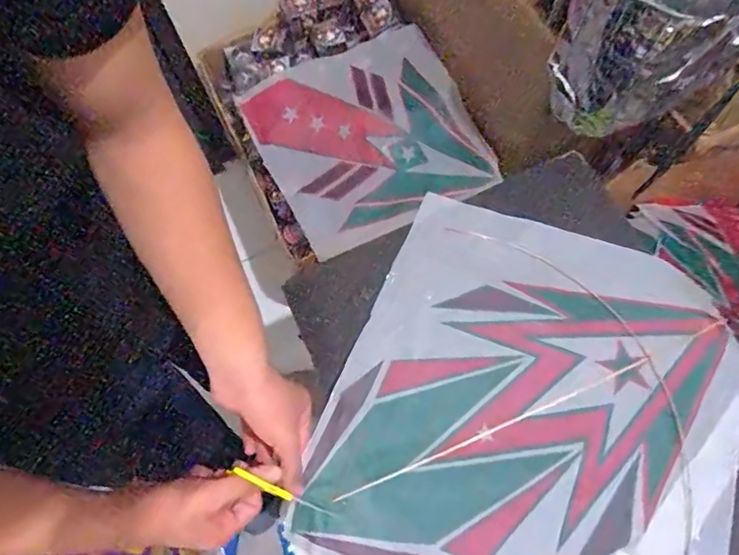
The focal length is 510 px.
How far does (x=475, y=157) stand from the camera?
92.7 cm

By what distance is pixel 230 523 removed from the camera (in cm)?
47.9

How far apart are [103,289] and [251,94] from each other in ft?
2.31

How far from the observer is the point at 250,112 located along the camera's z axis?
992 millimetres

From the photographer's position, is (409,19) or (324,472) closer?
(324,472)

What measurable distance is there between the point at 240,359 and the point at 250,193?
0.58 m

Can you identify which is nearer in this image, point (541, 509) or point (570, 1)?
point (541, 509)

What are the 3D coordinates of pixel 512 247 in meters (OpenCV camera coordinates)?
(0.163, -0.034, 0.583)

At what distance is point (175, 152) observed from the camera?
36.8 centimetres

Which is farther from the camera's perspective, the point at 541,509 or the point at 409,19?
the point at 409,19

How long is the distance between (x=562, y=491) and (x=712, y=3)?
0.52 metres

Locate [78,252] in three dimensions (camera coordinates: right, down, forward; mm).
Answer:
(-215, -18, 379)

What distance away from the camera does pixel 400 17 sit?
3.327 ft

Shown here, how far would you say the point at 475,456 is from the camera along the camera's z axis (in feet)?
1.69

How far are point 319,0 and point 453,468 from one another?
0.98m

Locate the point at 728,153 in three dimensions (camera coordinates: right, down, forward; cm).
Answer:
(75.4, -25.9, 107.7)

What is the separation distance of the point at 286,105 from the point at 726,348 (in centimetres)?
81.1

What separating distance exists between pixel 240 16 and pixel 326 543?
1.08 metres

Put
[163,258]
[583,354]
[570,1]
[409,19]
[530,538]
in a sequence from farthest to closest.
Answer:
[409,19] → [570,1] → [583,354] → [530,538] → [163,258]

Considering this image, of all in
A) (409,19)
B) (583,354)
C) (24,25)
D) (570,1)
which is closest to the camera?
(24,25)

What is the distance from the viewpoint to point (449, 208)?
59.5cm

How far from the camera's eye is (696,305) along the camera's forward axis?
0.56m

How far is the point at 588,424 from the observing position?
0.52 metres
